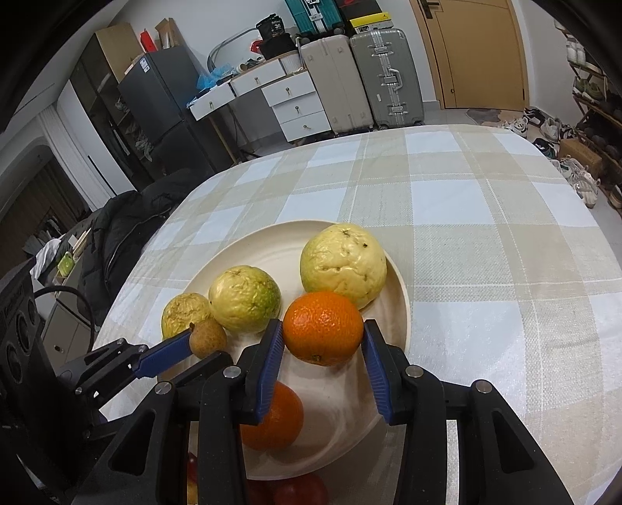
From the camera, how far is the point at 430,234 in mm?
180

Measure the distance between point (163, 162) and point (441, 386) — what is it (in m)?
2.65

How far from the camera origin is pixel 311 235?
0.20 meters

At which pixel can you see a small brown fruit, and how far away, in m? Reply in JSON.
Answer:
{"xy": [207, 339], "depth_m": 0.142}

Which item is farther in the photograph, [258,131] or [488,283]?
[258,131]

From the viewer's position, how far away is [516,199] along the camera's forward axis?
170 millimetres

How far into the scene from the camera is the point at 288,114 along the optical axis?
1.46 m

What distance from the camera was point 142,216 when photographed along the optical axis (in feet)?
2.05

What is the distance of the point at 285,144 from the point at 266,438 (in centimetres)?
206.1

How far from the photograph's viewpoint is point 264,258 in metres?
0.22

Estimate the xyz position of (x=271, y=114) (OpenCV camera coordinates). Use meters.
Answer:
(-0.451, -1.401, 1.810)

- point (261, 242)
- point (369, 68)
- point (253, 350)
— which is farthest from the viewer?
point (369, 68)

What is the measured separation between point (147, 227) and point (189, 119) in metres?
1.49

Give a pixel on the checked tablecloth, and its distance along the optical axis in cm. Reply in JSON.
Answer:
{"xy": [486, 249], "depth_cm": 15.3}

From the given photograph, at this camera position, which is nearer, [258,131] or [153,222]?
[153,222]

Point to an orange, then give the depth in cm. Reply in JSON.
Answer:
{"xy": [272, 420], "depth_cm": 9.7}

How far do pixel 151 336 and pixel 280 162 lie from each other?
0.34 metres

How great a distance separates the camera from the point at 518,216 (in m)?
0.16

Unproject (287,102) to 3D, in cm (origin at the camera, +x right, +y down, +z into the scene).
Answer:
(-24.2, -118.0, 138.5)

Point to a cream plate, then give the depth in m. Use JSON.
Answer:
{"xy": [272, 241], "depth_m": 0.215}

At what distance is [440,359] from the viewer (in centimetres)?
12.0
